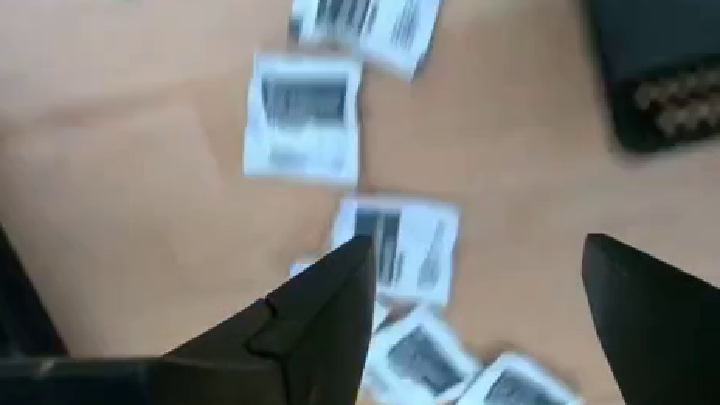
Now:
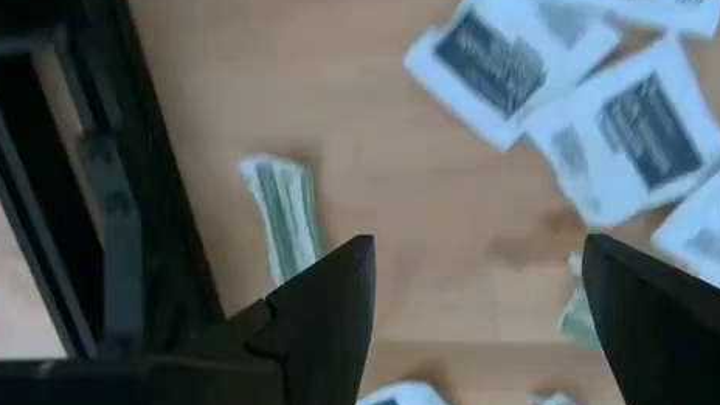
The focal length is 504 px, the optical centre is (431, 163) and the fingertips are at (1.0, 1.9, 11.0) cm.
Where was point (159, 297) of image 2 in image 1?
out of view
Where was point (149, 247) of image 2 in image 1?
out of view
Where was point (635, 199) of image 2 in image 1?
[427, 404]
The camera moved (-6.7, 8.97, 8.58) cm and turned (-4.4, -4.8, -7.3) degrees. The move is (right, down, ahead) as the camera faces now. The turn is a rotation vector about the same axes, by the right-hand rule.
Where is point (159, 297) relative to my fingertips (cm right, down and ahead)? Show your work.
Same point in image 1: out of view, so can't triangulate
Estimated depth: about 19.8 cm
Right of the camera = (x - centre x) * depth / focal length = (159 - 431) * 19.8 / 504 = -10.7 cm
Down from the camera = (y - centre y) * depth / focal length = (297 - 163) * 19.8 / 504 = 5.3 cm
Offset = (right, down, depth) - fingertips = (-10.7, 5.3, 19.8) - (1.0, 1.9, 11.0) = (-11.7, 3.4, 8.8) cm
If I closed now, would that point be between the fingertips? no
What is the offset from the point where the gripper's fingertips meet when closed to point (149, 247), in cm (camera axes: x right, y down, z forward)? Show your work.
Same point in image 1: out of view, so can't triangulate
Estimated depth: about 19.5 cm
Right of the camera = (x - centre x) * depth / focal length = (149 - 431) * 19.5 / 504 = -10.9 cm
Down from the camera = (y - centre y) * depth / focal length = (247 - 163) * 19.5 / 504 = 3.2 cm
Offset = (right, down, depth) - fingertips = (-10.9, 3.2, 19.5) - (1.0, 1.9, 11.0) = (-11.9, 1.3, 8.5) cm
If I closed now, would that point be between the fingertips? no
